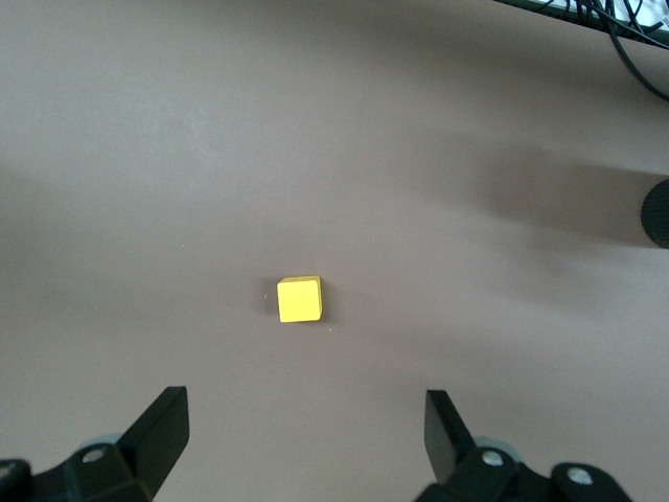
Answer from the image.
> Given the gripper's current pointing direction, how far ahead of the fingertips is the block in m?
0.328
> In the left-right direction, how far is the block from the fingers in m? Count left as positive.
+0.031
